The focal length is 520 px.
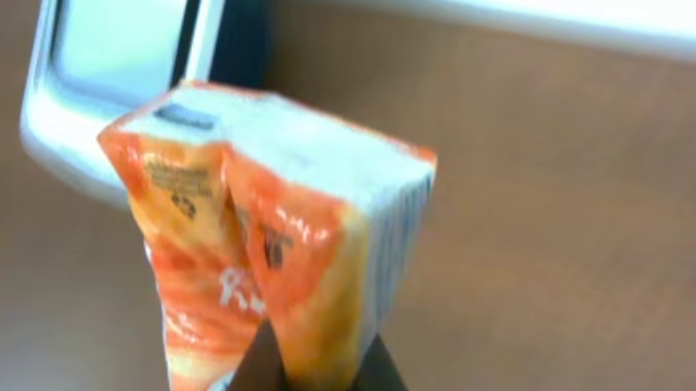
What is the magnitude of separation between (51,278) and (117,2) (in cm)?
15.7

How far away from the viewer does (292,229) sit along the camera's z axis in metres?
0.068

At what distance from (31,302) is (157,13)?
0.581 feet

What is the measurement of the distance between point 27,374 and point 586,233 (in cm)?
28.3

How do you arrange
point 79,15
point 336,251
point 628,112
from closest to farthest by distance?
point 336,251 < point 79,15 < point 628,112

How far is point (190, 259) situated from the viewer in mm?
97

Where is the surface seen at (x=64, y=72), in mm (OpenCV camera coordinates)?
(-126, -54, 218)

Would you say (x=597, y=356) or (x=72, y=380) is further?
(x=72, y=380)

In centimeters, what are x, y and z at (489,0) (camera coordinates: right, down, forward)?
(7.1, -9.8, 25.9)

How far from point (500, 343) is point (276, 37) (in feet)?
0.617

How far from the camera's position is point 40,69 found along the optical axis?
0.726 ft

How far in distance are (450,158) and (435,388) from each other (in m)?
0.102

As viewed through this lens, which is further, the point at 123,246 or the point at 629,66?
the point at 123,246

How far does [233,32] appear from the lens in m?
0.236

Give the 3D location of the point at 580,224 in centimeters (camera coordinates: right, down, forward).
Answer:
(10.1, 1.2, 23.3)

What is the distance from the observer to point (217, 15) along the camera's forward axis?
204 millimetres

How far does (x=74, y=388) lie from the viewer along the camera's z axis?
259mm

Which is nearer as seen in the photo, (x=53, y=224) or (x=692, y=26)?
(x=692, y=26)

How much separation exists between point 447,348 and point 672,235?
105 millimetres

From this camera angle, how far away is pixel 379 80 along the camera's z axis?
0.860 feet

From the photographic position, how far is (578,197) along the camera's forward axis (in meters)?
0.235

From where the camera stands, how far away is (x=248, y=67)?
265 mm

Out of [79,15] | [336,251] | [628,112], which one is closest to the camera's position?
[336,251]
